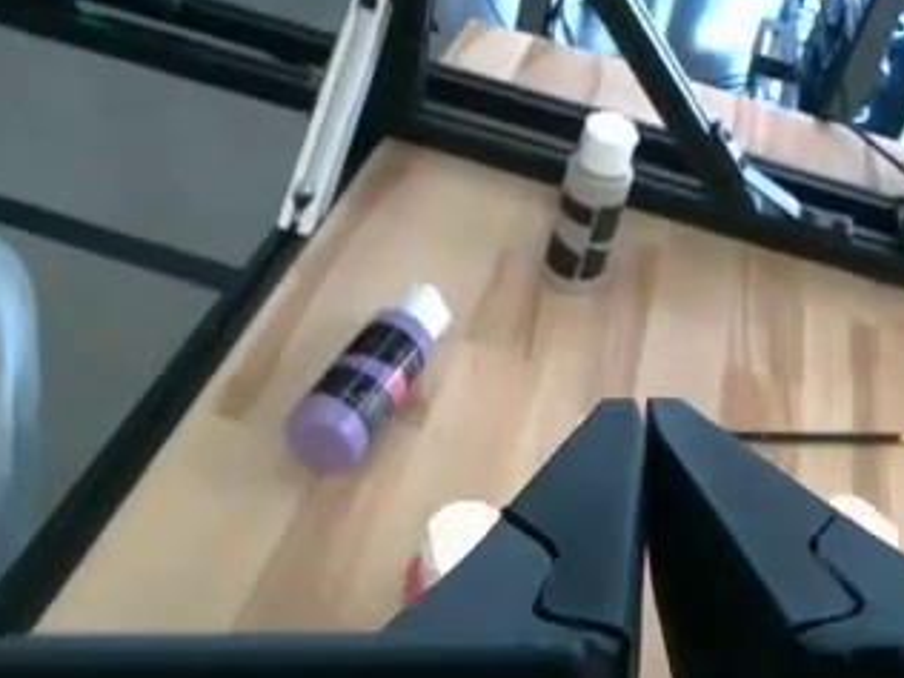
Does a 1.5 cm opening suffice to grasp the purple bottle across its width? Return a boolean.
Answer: false
